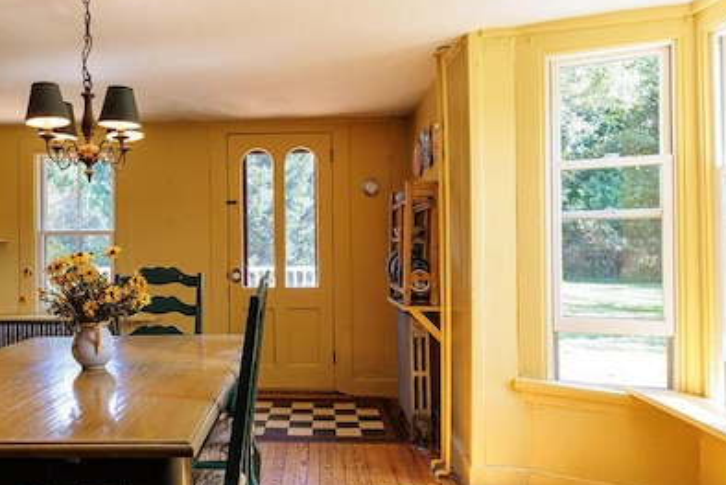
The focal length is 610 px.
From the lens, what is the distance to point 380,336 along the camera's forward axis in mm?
5064

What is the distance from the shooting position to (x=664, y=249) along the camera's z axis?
2837 millimetres

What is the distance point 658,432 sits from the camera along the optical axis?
280 centimetres

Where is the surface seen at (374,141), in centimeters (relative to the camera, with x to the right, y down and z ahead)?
(8, -82, 504)

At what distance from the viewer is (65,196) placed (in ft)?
16.2

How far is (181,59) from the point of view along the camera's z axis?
3.31 metres

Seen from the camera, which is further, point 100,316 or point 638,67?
point 638,67

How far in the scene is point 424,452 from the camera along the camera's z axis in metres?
3.64

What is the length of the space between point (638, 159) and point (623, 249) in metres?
0.40

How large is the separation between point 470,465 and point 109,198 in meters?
3.55

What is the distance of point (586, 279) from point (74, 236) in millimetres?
3963

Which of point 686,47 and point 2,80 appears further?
point 2,80

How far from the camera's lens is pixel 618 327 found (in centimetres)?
290

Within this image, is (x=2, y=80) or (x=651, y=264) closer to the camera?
(x=651, y=264)

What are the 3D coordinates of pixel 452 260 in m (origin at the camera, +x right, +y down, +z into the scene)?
(0.47, 0.10, 3.42)

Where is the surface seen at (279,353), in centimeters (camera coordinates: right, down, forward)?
(-71, 92, 499)

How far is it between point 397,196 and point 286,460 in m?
1.76

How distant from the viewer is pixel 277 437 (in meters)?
3.82

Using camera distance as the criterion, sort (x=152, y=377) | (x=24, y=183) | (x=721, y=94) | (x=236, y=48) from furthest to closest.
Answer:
(x=24, y=183) → (x=236, y=48) → (x=721, y=94) → (x=152, y=377)

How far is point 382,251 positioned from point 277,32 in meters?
2.42

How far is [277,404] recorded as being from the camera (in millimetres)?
4667

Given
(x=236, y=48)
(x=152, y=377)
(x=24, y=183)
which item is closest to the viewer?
(x=152, y=377)

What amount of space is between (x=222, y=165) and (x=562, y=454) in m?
3.30
